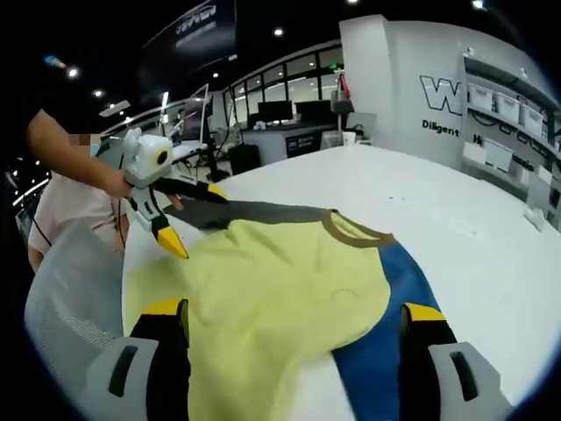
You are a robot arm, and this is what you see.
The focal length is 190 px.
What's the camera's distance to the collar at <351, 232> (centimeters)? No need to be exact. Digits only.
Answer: 30
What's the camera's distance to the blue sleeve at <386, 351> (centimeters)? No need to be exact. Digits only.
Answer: 13
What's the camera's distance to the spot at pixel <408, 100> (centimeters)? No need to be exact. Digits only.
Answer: 169
